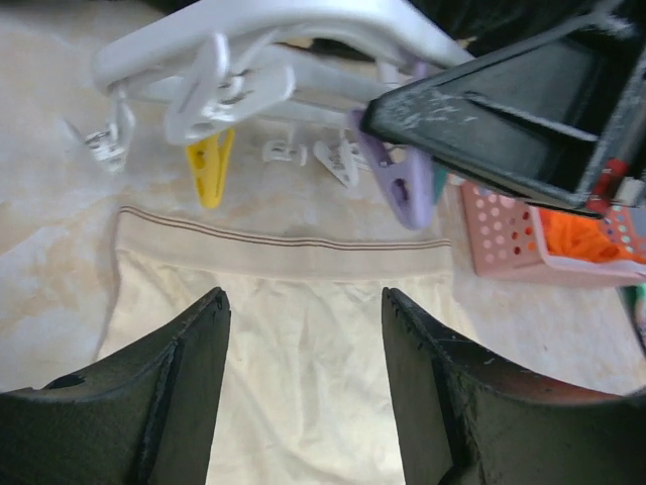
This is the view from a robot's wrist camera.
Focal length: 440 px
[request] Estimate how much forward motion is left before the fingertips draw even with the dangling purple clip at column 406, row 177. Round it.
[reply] 2 in
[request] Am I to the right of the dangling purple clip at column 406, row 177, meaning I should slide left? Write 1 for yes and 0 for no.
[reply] 0
